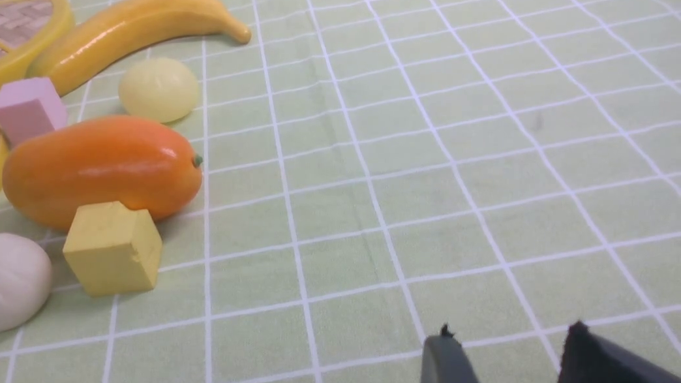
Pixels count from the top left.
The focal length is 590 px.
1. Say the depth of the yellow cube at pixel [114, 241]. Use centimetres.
30.1 centimetres
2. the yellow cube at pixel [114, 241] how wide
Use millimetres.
52 millimetres
